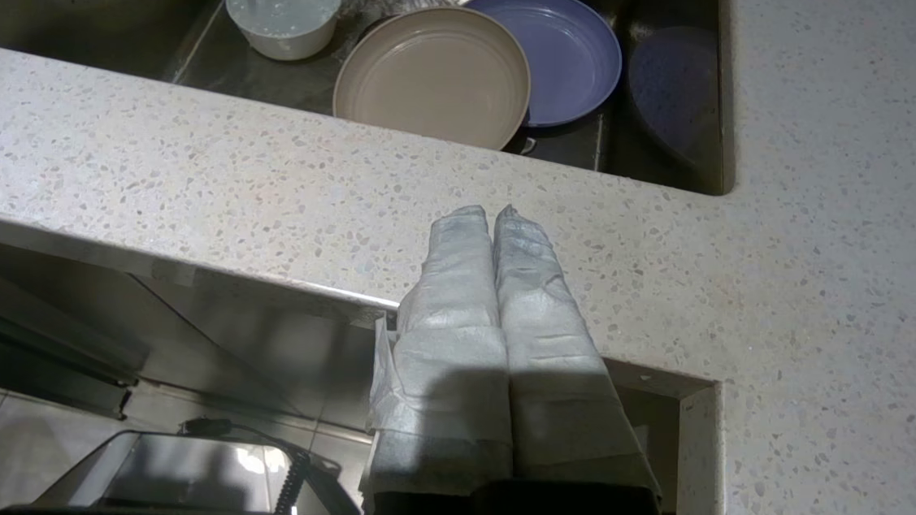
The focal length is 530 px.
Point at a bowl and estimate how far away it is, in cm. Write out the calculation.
Location: (284, 6)
Endpoints: (227, 13), (337, 13)
Apparent size = 337 − 227 = 110 px
Physical size ≈ 11.2 cm
Depth = focal length × physical size ÷ apparent size = 530 × 11.2 ÷ 110 = 54.0 cm
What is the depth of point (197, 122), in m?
0.27
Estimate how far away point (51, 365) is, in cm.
74.8
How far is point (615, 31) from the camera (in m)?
0.57
